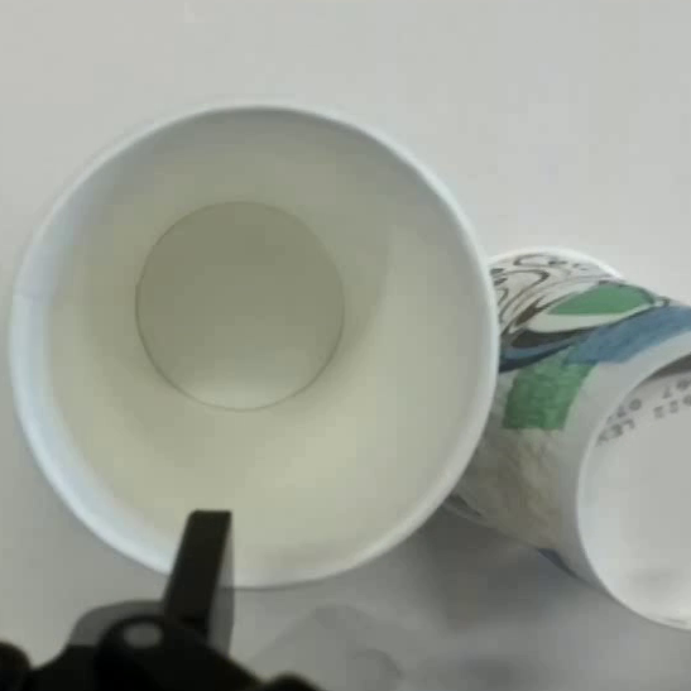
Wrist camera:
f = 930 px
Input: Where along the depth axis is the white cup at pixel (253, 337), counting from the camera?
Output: approximately 0.276 metres
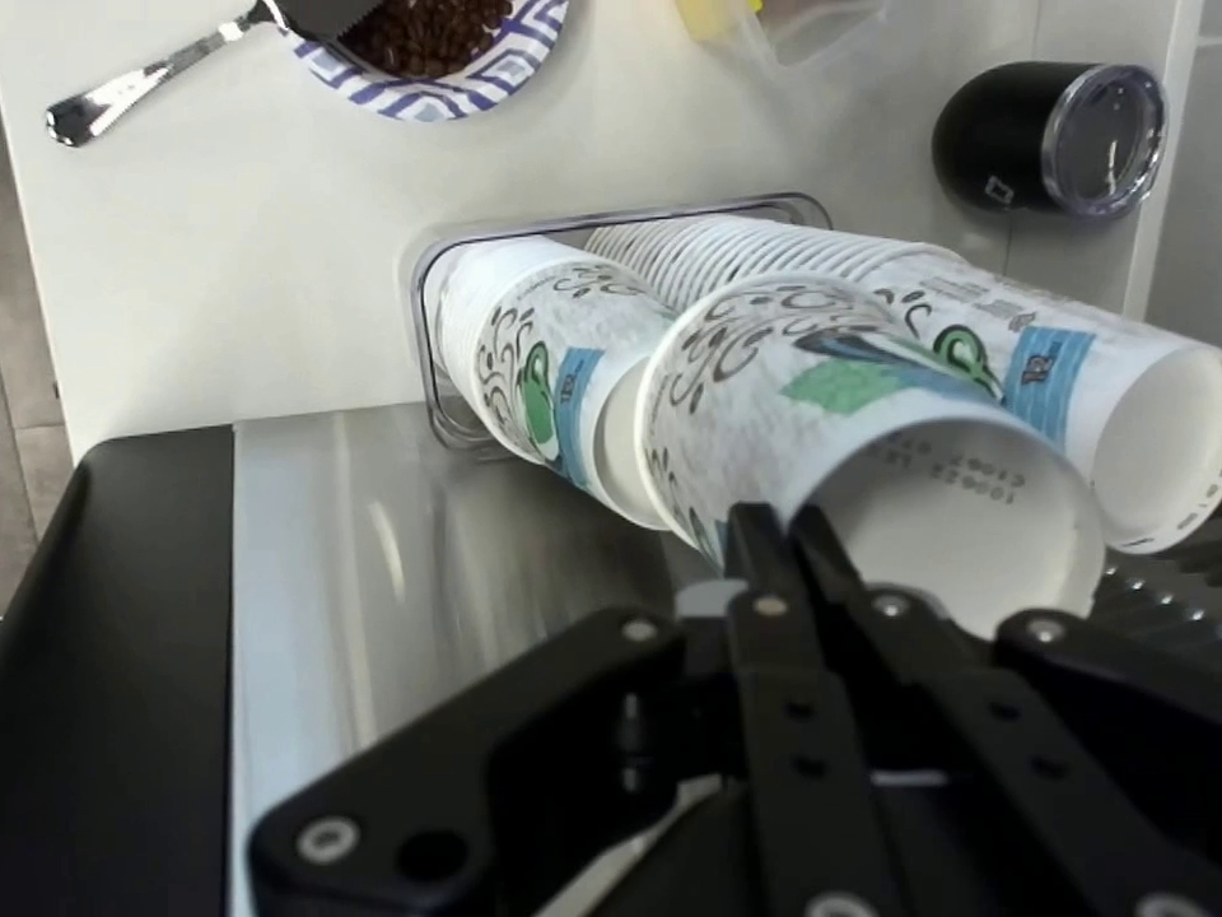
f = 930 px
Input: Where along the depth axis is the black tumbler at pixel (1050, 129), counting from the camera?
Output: approximately 0.503 metres
